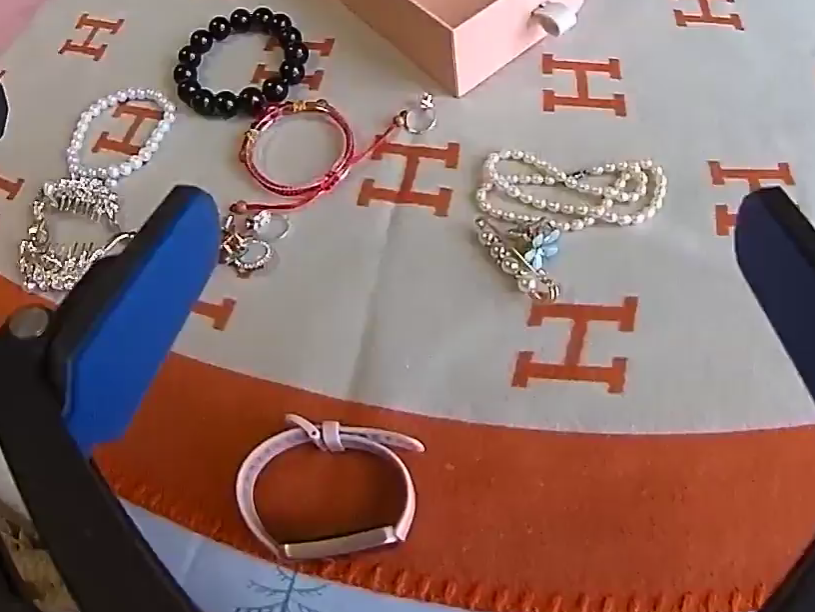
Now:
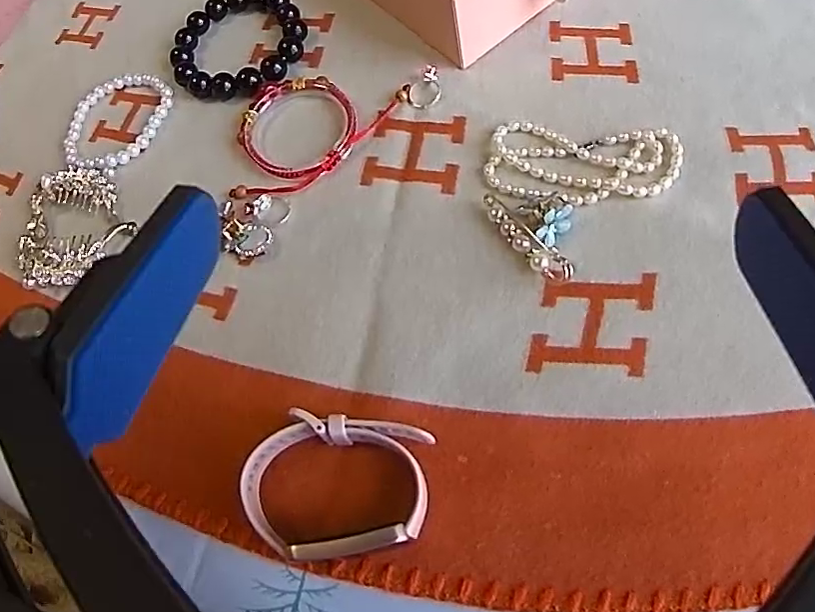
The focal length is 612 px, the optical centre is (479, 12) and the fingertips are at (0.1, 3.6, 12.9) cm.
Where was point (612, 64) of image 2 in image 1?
[602, 97]
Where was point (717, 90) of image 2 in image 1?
[702, 124]
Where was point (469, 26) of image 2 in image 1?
[466, 56]
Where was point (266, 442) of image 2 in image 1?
[261, 446]
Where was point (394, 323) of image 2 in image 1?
[387, 337]
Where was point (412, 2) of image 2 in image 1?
[411, 31]
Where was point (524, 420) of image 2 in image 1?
[510, 432]
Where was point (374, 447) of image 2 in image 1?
[366, 453]
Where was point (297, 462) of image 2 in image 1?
[291, 466]
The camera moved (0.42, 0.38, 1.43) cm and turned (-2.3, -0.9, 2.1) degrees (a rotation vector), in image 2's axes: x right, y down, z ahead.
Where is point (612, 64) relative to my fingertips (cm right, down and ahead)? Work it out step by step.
Same point in image 1: (602, 97)
Lens distortion: small
Without the rotation = (602, 97) rotated by (2.3, 0.9, -2.1) degrees = (614, 68)
Shift in y = 68 - 64 = 4 px, too small to triangulate
Depth by eye ≈ 31.9 cm
Right of the camera ≈ 7.1 cm
Down from the camera ≈ 2.8 cm
Offset = (right, down, depth) - fingertips = (7.1, 2.8, 31.9) - (0.1, 3.6, 12.9) = (7.0, -0.8, 19.0) cm
Would the fingertips close on that exact spot? no
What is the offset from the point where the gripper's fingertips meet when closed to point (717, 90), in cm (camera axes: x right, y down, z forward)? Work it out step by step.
Same point in image 1: (702, 124)
Lens distortion: small
Without the rotation = (702, 124) rotated by (2.3, 0.9, -2.1) degrees = (715, 91)
Shift in x = 715 - 717 = -2 px, too small to triangulate
Depth by eye ≈ 30.0 cm
Right of the camera ≈ 12.4 cm
Down from the camera ≈ 4.1 cm
Offset = (right, down, depth) - fingertips = (12.4, 4.1, 30.0) - (0.1, 3.6, 12.9) = (12.3, 0.5, 17.1) cm
Would the fingertips close on that exact spot? no
